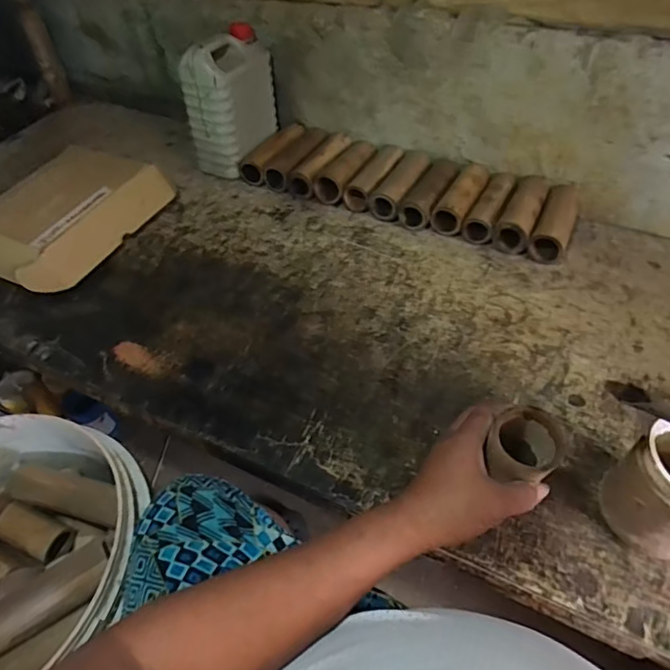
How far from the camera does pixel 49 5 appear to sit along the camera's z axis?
1.159 meters

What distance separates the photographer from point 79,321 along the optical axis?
793 mm

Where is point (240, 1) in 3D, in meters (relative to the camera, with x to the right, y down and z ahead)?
(-0.181, -0.642, 1.008)

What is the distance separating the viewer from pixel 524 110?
88.5 cm

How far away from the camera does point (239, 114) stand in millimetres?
961

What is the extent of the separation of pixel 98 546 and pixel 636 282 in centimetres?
85.0

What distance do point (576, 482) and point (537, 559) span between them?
0.107 metres

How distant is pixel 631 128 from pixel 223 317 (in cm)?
69.5

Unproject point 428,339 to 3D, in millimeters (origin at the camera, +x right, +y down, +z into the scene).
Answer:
(133, 7, 744)

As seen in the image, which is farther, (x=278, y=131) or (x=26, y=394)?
(x=26, y=394)

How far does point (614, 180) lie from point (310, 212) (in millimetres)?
522

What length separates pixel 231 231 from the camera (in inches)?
37.07

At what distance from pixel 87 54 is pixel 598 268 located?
4.142ft

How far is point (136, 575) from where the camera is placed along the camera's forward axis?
1.775 ft

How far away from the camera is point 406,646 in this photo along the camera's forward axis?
0.352m

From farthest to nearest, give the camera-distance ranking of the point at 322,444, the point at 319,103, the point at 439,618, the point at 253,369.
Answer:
the point at 319,103 > the point at 253,369 > the point at 322,444 > the point at 439,618

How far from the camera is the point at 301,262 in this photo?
0.875 metres

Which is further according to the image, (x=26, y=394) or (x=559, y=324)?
(x=26, y=394)

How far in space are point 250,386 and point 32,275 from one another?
398 millimetres

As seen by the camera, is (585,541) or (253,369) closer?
(585,541)

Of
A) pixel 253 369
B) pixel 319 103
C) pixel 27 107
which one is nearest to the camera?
pixel 253 369

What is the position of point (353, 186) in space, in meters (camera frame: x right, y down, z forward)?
(0.032, -0.267, 0.944)

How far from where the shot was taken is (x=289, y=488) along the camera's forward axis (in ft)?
2.011
